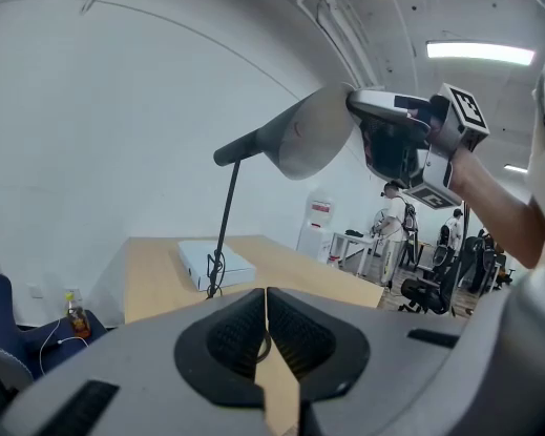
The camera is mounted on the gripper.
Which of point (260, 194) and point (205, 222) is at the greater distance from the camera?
Point (260, 194)

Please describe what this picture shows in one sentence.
The picture shows a gripper's dark jaws in front of a wooden table with a flat, light-coloured box on it, while a person's arm reaches in with a handheld device near a grey, cone-shaped object, and people and office chairs are visible in the background.

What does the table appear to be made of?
Light-coloured wood.

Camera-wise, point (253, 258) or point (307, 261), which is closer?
Point (253, 258)

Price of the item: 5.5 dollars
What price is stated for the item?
The stated price of the item is 5.5 dollars.

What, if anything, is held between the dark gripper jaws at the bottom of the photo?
The gripper jaws do not appear to be holding anything.

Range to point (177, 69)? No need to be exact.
62 centimetres

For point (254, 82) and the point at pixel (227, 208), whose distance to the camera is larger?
Point (254, 82)

